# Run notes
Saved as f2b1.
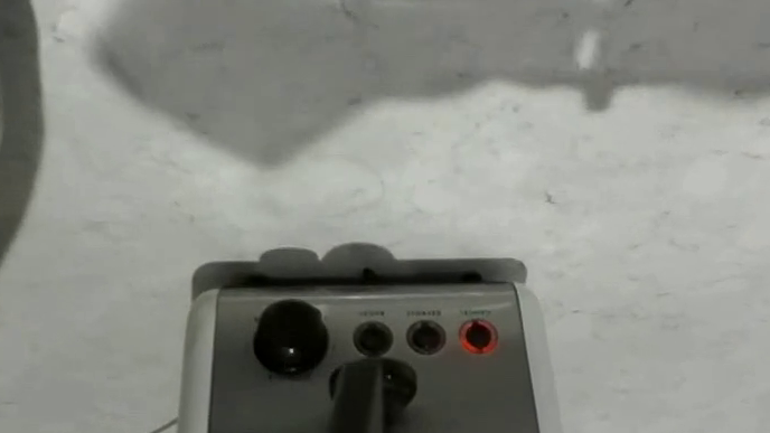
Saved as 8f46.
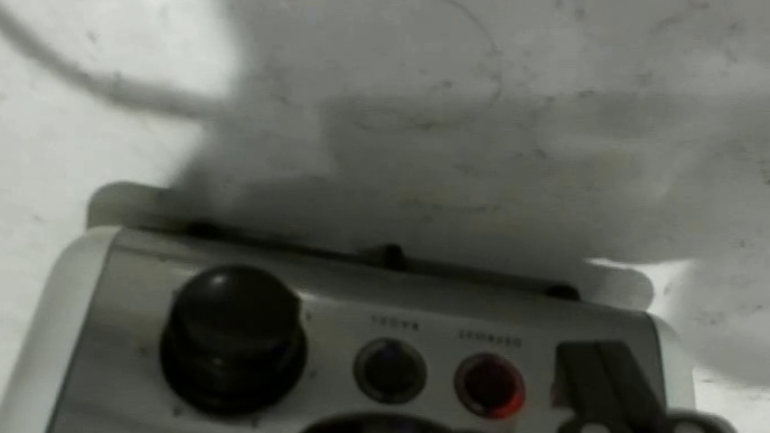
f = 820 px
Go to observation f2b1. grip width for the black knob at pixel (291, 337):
3.0 centimetres
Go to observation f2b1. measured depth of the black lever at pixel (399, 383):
32.7 centimetres
